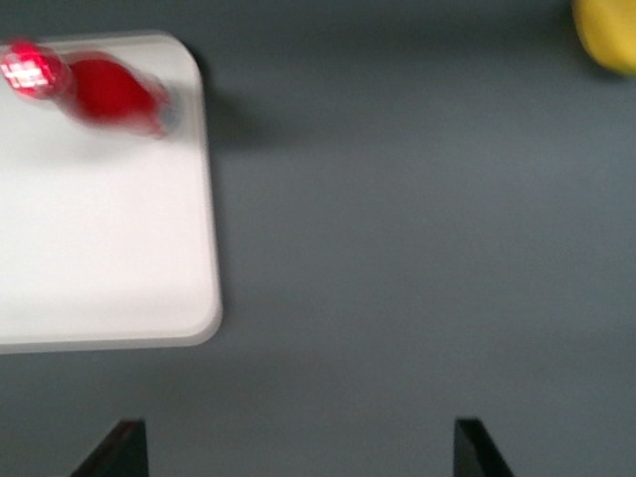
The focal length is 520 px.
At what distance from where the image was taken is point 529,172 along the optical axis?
45.5 cm

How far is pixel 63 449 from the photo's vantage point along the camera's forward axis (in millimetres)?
499

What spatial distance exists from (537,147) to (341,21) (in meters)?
0.20

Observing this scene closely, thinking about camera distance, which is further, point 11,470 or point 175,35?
point 11,470

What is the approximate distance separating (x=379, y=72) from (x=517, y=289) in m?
0.23

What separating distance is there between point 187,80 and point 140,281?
0.602ft

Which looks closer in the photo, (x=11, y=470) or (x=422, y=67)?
(x=422, y=67)

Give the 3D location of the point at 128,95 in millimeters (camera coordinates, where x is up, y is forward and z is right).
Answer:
(96, 353, -127)

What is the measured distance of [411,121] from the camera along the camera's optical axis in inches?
17.87

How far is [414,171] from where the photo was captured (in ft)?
1.50

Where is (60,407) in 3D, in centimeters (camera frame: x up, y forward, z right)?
(-16.1, 49.4, -24.5)

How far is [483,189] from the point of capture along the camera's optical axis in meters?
0.46

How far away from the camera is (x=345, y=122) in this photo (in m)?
0.46

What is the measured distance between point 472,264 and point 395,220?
3.17 inches

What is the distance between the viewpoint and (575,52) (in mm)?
442

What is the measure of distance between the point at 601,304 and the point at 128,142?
0.45 metres

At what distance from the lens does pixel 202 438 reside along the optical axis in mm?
493

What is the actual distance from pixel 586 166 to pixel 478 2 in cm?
17.0

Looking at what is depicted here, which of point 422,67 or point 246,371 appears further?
point 246,371

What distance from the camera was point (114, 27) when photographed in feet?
1.49

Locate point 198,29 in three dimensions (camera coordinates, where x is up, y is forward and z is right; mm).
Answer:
(180, 452, -102)
